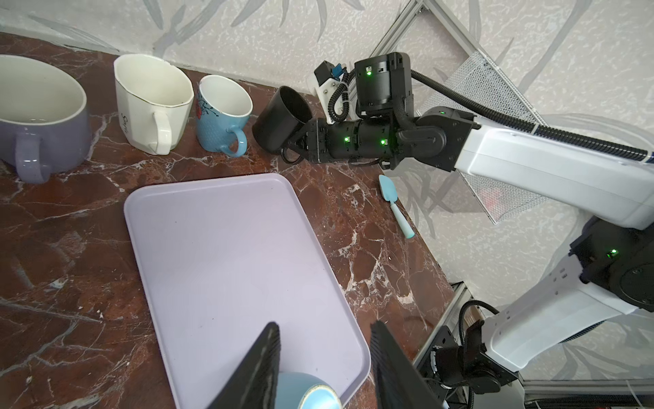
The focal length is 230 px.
(1) Someone wants to drag the cream mug at pixel (153,86) to the black mug at pixel (284,115). Do they drag it right or left in the picture?
Solution: right
(2) In camera terms, the target is the black mug at pixel (284,115): what left/right, up/down and forward/back move should the lilac tray at pixel (235,269) make to get there? I need it in centimetres.
Solution: right 7 centimetres, up 24 centimetres, forward 5 centimetres
(3) To get the cream mug at pixel (153,86) onto the lilac tray at pixel (235,269), is the required image direction down or up?
Solution: down
